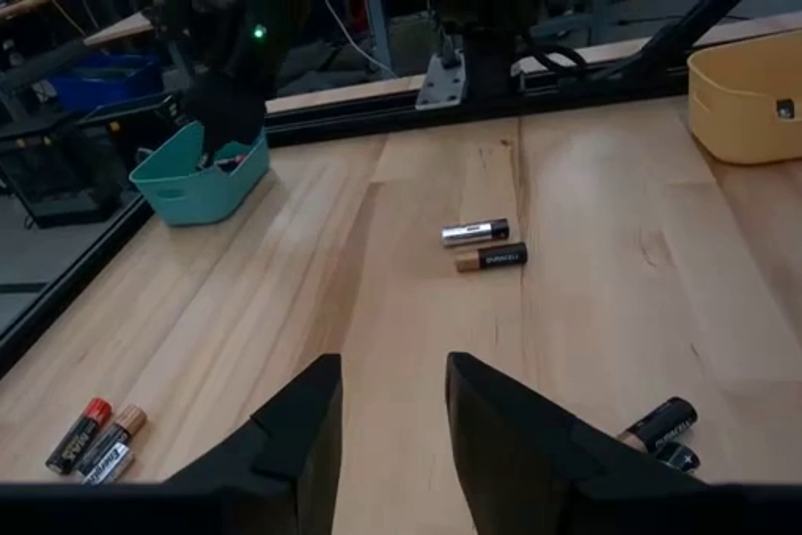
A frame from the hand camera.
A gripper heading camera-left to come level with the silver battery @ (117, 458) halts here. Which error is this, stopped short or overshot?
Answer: stopped short
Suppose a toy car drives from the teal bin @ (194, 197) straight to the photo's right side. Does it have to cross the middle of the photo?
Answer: yes
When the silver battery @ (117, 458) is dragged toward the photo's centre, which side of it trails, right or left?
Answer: left
